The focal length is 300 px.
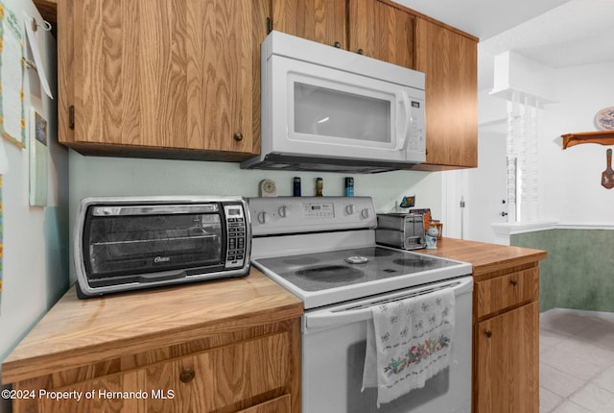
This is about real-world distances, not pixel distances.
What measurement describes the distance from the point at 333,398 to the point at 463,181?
3.35 m

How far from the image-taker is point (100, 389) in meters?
0.67

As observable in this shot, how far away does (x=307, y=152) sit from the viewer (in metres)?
1.20

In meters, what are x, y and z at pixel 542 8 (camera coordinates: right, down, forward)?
(1.28, -1.07, 1.61)

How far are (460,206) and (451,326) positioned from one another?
9.27 feet

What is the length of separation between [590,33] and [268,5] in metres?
2.74

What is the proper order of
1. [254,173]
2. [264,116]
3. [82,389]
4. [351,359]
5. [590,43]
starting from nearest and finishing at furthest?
[82,389] < [351,359] < [264,116] < [254,173] < [590,43]

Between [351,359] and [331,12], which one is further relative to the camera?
[331,12]

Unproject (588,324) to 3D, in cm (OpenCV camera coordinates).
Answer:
(272, 114, 288)

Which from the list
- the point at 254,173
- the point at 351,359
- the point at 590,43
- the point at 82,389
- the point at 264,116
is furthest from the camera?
the point at 590,43

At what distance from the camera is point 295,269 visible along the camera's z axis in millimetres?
1243

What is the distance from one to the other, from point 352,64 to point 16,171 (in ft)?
3.93

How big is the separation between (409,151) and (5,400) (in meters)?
1.58

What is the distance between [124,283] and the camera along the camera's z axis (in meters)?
0.94

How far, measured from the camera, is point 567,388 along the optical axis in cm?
194

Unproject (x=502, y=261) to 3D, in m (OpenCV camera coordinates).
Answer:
(0.91, 0.26, 1.38)

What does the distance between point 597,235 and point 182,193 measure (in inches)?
152

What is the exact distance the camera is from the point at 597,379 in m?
2.02

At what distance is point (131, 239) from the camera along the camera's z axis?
3.18ft

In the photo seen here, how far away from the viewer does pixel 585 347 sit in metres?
2.46

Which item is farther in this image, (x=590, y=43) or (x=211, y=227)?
(x=590, y=43)

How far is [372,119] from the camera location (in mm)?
1397
